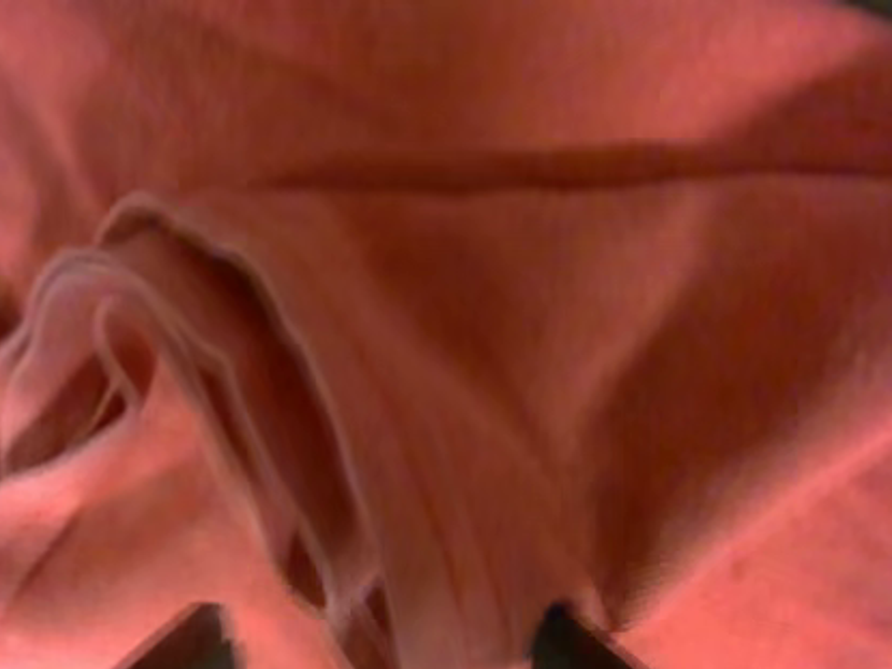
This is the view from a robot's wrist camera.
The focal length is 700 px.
Q: Estimate the distance between the camera and the fabric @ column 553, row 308.
A: around 10.7 cm
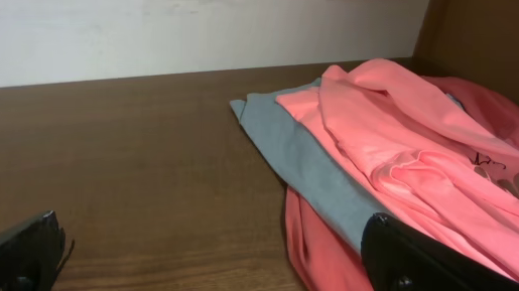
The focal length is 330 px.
Q: Estimate the distance between the camera and the fabric @ column 399, row 136.
A: around 36.8 cm
